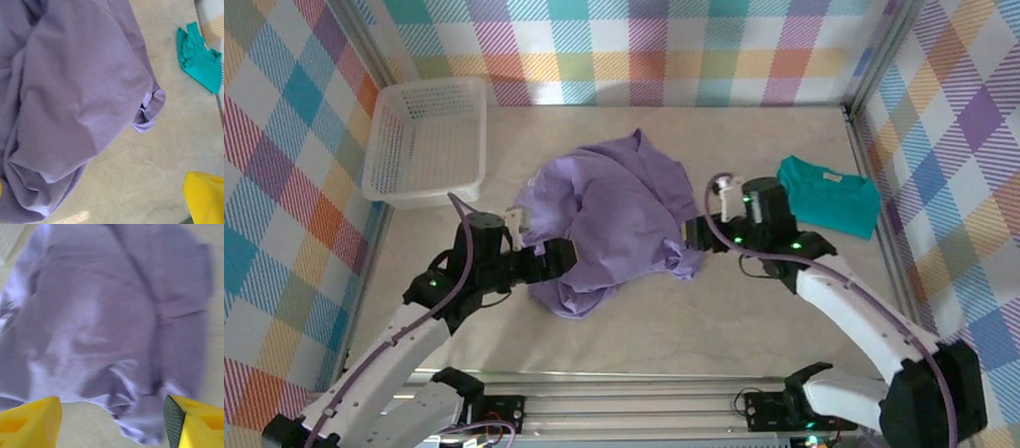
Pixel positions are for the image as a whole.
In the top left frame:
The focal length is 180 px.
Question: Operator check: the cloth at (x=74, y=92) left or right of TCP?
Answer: Left, judging by the image.

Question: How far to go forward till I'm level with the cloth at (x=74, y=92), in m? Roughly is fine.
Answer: Roughly 0.15 meters.

